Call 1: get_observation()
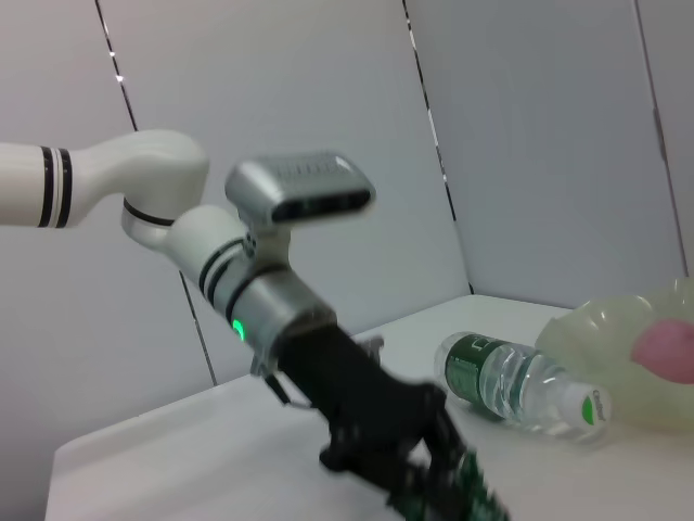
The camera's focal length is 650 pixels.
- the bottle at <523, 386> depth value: 48 cm
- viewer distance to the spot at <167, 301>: 85 cm
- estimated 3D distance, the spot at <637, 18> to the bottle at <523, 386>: 35 cm
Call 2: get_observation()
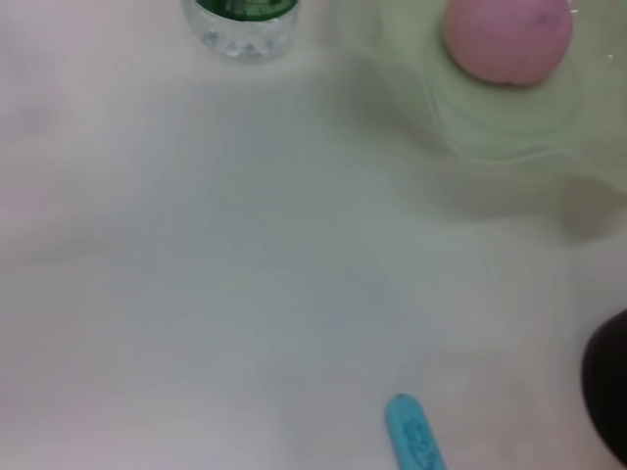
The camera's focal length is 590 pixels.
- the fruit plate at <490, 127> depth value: 31 cm
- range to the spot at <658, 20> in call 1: 56 cm
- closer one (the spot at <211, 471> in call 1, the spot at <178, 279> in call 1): the spot at <211, 471> in call 1
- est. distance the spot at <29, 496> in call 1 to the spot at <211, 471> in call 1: 35 cm
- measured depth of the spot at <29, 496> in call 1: 80 cm
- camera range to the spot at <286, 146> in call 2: 29 cm
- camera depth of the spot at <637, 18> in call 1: 58 cm
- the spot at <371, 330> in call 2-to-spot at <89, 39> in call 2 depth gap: 5 cm
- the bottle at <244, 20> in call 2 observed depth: 28 cm
